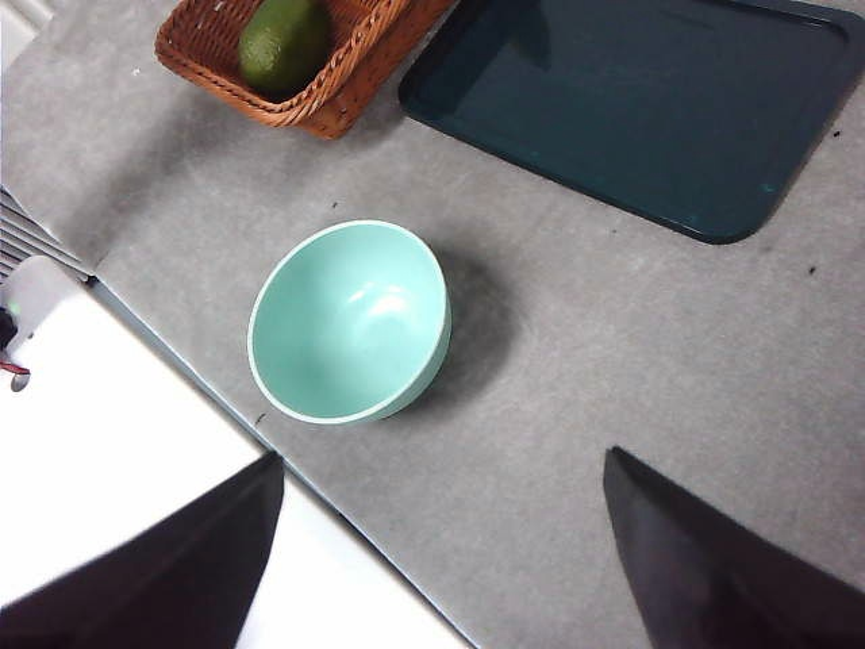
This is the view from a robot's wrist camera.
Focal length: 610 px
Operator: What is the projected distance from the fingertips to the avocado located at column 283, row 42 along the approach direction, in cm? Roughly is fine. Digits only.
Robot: 38
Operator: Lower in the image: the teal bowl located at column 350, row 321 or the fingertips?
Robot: the fingertips
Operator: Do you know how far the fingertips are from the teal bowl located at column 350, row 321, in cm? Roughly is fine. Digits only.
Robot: 27
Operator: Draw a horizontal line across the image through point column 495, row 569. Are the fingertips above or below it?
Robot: above
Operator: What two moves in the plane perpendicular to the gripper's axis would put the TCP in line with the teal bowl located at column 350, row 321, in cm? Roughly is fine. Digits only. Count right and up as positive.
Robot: [-6, -7]
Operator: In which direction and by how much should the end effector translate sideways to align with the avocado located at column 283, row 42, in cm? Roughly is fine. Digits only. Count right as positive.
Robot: -11
